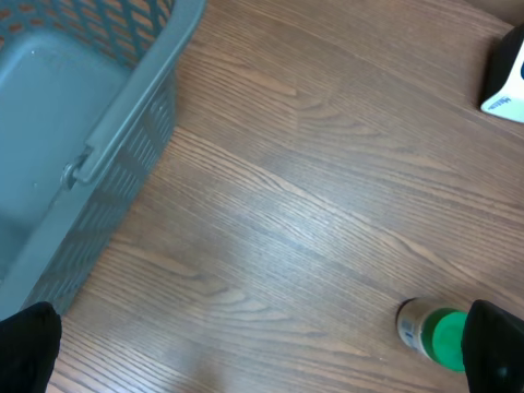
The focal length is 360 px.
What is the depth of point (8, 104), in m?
0.461
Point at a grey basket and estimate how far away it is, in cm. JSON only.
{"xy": [38, 94], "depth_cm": 46.6}
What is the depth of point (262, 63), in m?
0.498
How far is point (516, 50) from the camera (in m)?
0.464
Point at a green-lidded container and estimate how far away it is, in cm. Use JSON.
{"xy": [429, 321], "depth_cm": 40.9}
